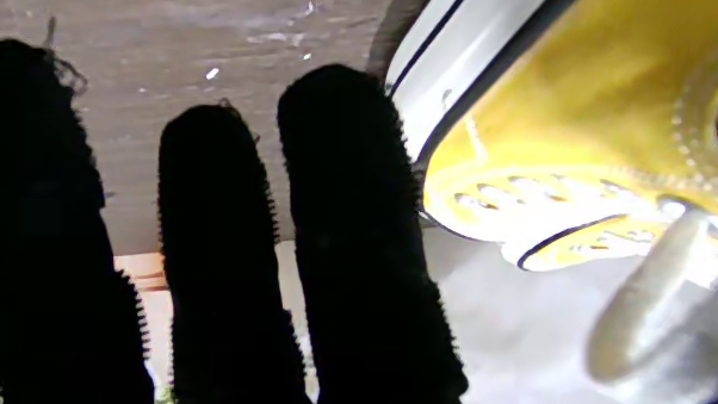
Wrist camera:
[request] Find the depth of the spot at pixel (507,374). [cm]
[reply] 55.1 centimetres.
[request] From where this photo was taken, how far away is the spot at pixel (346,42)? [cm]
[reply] 17.3 centimetres.
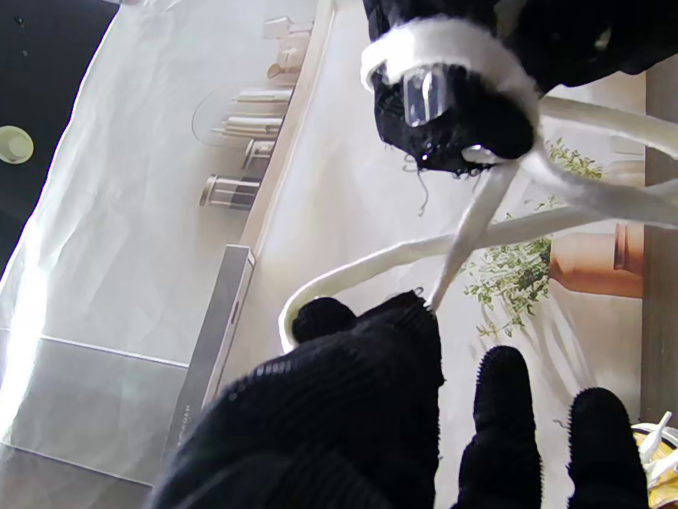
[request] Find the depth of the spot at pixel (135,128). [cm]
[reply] 81.5 centimetres.
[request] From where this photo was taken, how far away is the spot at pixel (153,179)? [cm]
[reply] 76.3 centimetres.
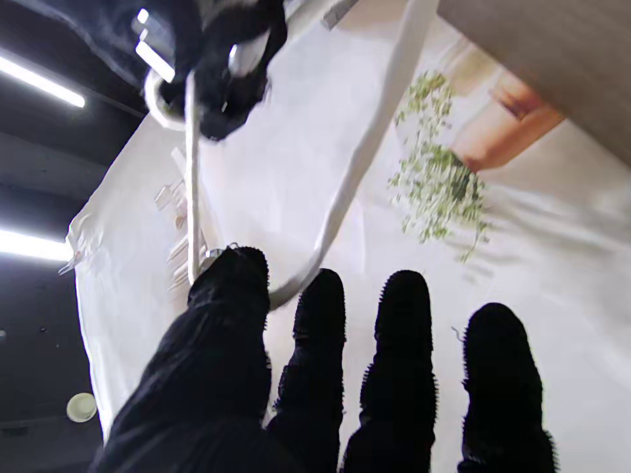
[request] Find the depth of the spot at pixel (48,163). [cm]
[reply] 279.9 centimetres.
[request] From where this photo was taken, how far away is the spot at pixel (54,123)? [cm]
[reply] 283.3 centimetres.
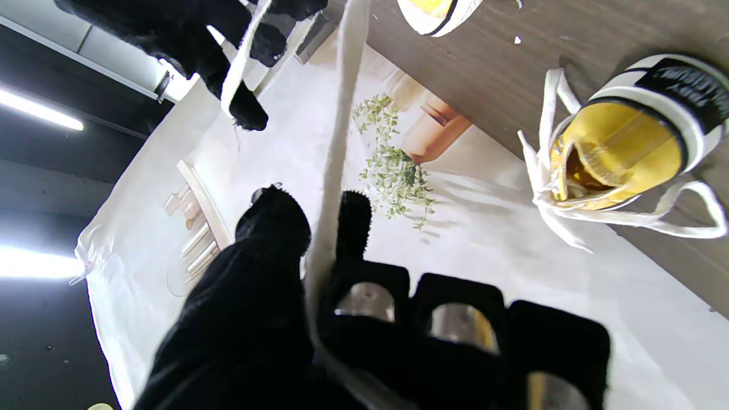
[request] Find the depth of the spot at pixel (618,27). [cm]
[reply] 16.4 centimetres.
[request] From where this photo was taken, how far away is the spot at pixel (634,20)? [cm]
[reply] 15.4 centimetres.
